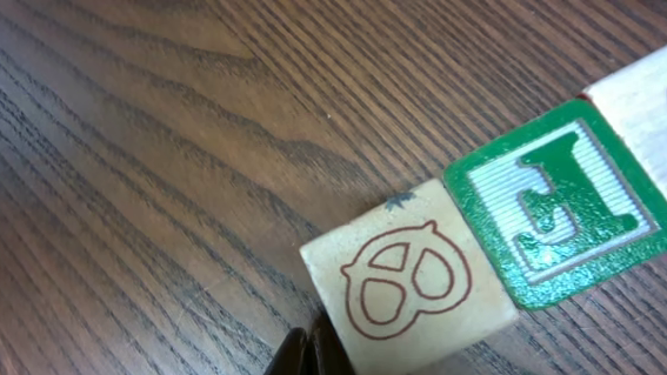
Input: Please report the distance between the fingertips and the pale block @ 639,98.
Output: 8.5 cm
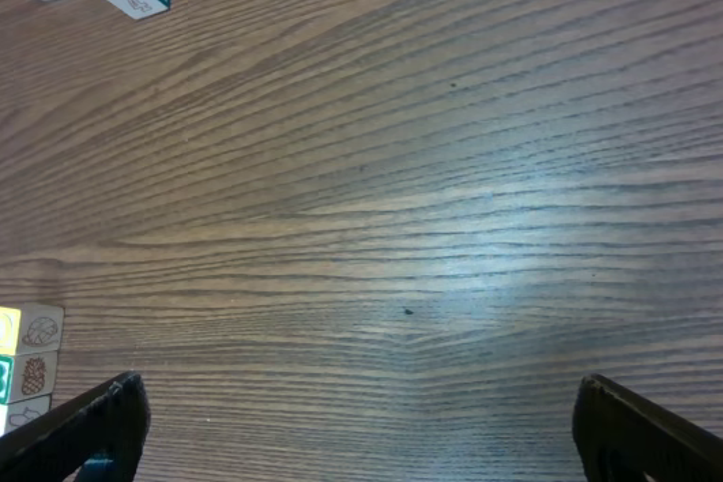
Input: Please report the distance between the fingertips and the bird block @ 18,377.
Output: 29.2 cm
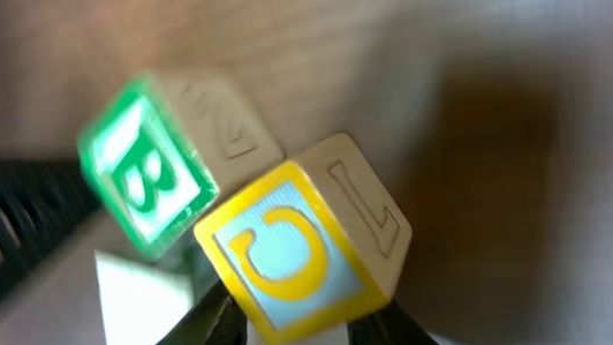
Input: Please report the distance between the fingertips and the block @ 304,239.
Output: 3.4 cm
